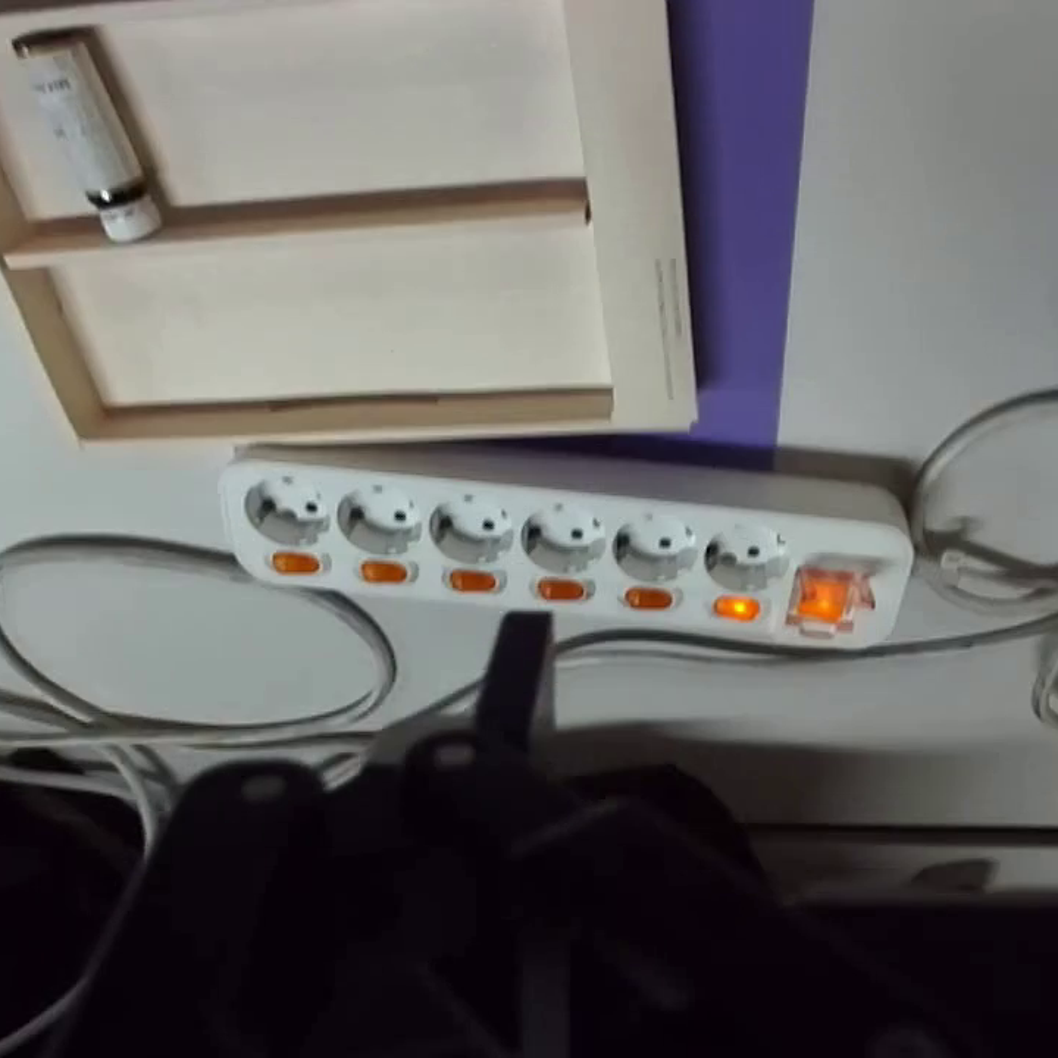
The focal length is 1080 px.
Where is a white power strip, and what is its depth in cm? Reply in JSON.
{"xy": [689, 548], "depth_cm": 50.0}
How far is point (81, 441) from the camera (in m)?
0.48
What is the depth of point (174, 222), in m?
0.44
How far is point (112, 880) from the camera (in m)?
0.65
